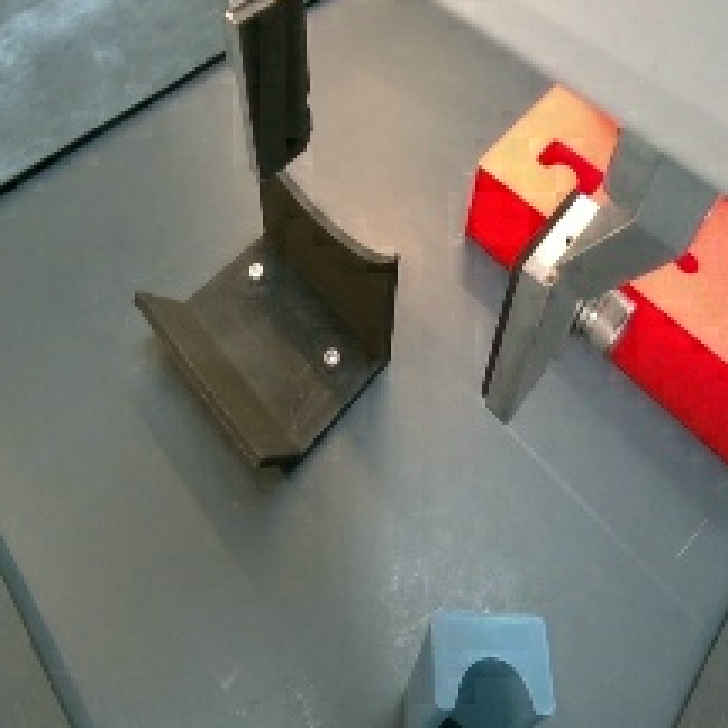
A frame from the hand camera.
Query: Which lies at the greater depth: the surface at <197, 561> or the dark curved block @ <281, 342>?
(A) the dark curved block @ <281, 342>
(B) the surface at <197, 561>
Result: (A) the dark curved block @ <281, 342>
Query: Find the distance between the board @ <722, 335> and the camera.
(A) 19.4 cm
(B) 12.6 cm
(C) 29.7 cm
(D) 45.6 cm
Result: (C) 29.7 cm
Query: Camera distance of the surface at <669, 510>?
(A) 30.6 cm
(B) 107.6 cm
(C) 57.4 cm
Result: (A) 30.6 cm
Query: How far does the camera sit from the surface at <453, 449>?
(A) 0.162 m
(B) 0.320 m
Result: (B) 0.320 m
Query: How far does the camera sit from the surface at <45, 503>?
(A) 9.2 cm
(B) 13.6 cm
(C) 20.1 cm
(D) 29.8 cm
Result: (D) 29.8 cm
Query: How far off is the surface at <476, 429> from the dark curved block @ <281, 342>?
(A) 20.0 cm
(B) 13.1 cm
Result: (B) 13.1 cm
